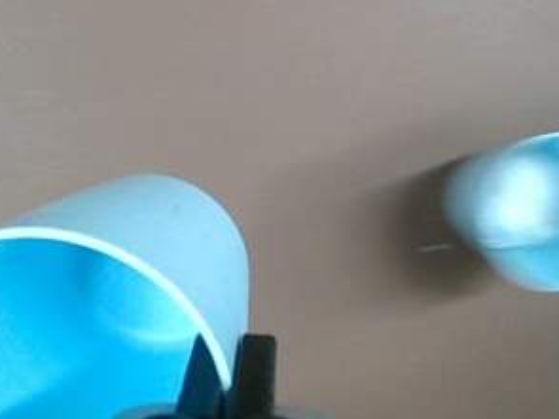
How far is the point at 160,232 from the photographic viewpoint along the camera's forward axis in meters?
0.165

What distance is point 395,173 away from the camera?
1.415 feet

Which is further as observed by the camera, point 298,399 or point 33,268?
point 298,399

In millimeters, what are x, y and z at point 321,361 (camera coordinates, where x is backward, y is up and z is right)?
(-440, -87, 24)

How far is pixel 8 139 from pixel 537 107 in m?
0.308

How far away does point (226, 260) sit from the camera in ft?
0.623

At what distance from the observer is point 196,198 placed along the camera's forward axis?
222mm

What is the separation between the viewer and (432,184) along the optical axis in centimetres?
43.5

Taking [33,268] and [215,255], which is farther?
[33,268]

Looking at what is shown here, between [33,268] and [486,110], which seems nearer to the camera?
[33,268]

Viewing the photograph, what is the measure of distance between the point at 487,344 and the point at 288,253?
5.22 inches

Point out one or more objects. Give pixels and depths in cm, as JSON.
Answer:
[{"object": "patched cup", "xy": [552, 211], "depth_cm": 41.4}]

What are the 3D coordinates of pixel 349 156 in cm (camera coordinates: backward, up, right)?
(-42.8, 3.1, 4.1)

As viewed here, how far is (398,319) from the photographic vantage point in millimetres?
442

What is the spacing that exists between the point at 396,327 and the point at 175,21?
219 mm

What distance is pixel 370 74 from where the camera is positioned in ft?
1.388

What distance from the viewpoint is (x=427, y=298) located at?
442 millimetres

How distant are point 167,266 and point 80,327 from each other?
0.089 m
